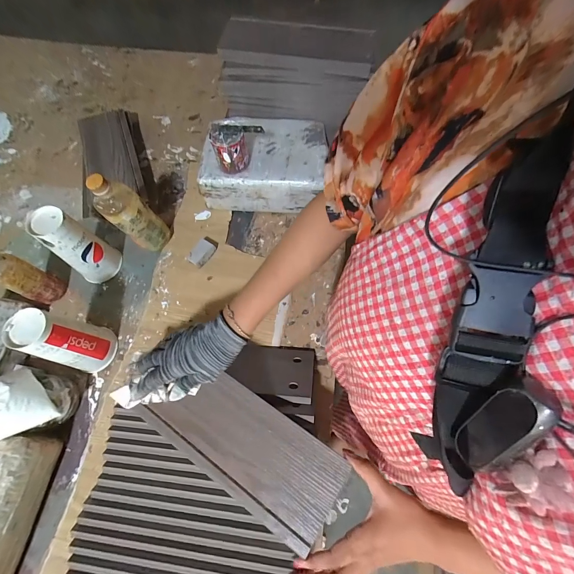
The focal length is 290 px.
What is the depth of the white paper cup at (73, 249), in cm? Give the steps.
Edges: (28, 213), (116, 275)
Physical size ≈ 21.1 cm
Size in pixels = √((116 - 28)² + (275 - 213)²) = 108 px
Depth = focal length · physical size / size in pixels = 290 · 21.1 / 108 = 56.7 cm
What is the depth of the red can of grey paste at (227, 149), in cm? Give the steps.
Edges: (221, 124), (235, 174)
Physical size ≈ 10.4 cm
Size in pixels = √((235 - 221)² + (174 - 124)²) = 52 px
Depth = focal length · physical size / size in pixels = 290 · 10.4 / 52 = 58.0 cm
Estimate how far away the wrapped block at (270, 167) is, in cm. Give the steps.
Edges: (199, 165), (324, 165)
Physical size ≈ 28.9 cm
Size in pixels = 324 - 199 = 125 px
Depth = focal length · physical size / size in pixels = 290 · 28.9 / 125 = 67.0 cm
